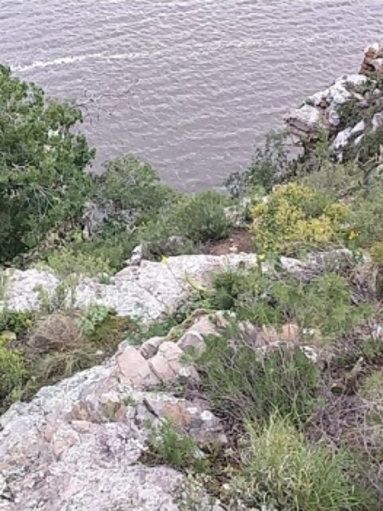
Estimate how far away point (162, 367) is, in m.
4.469
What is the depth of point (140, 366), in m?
4.531
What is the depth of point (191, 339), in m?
4.688
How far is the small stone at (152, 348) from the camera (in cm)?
498.4
